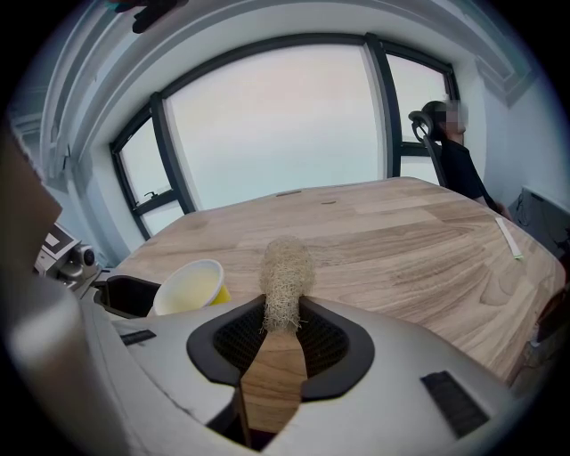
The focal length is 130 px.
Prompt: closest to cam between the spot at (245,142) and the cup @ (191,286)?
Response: The cup @ (191,286) is the nearer one.

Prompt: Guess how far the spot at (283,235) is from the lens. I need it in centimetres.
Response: It's about 29.1 cm away.

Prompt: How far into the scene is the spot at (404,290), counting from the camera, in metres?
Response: Close to 0.121 m.

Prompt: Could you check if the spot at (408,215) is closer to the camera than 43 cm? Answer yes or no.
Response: yes

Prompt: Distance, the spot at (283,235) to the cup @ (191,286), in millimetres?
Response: It's about 202 mm.

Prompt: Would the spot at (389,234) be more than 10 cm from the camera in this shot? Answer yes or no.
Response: yes

